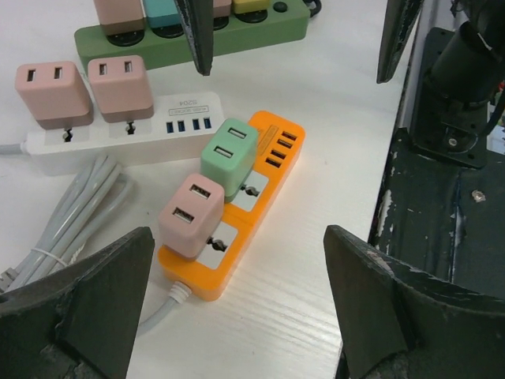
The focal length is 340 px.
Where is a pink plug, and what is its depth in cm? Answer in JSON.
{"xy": [189, 216], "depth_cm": 19.7}
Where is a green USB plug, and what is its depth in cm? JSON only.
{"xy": [229, 151], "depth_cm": 21.7}
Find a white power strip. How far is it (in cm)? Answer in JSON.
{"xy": [169, 137], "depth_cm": 27.6}
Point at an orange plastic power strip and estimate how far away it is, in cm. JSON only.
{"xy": [206, 272], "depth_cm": 22.3}
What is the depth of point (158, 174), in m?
0.293
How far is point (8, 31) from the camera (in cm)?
36.9
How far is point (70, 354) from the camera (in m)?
0.077
